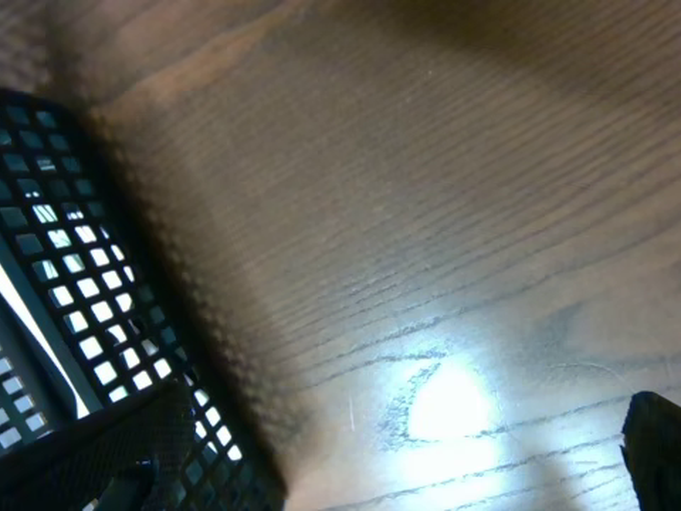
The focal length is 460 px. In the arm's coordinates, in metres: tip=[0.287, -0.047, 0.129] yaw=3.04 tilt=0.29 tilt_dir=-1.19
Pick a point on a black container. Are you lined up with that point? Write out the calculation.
Black container: at (41, 205)
Spot straight below the gripper: (443, 274)
Offset right in the picture ≈ -0.170 m
Offset up in the picture ≈ 0.037 m
Picture right, in the arm's axes = (cos(yaw), sin(yaw)) = (cos(3.04), sin(3.04)) = (-0.995, 0.101)
Picture up, in the arm's axes = (-sin(yaw), cos(yaw)) = (-0.101, -0.995)
Move = offset right × picture right + offset up × picture up = -0.170 × (-0.995, 0.101) + 0.037 × (-0.101, -0.995) = (0.165, -0.054) m
New position = tip + move = (0.287, -0.047) + (0.165, -0.054) = (0.452, -0.101) m
Distance to move = √(0.165² + (-0.054)²) = 0.174 m
Lined up (within 0.02 m)? 0.174 ≥ 0.02, so no
